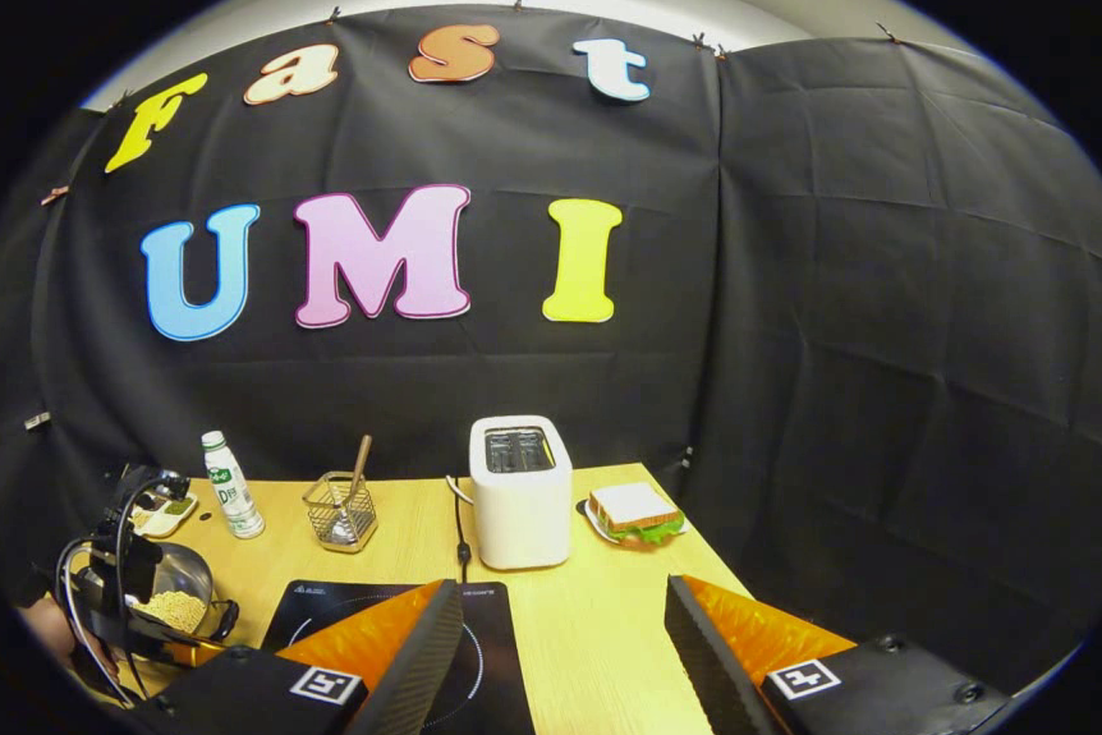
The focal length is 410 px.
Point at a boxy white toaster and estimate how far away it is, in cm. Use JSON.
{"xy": [515, 446], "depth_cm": 58.1}
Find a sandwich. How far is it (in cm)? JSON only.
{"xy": [636, 517], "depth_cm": 56.3}
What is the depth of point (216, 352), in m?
0.670
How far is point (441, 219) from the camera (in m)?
0.751
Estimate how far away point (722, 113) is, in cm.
81.9
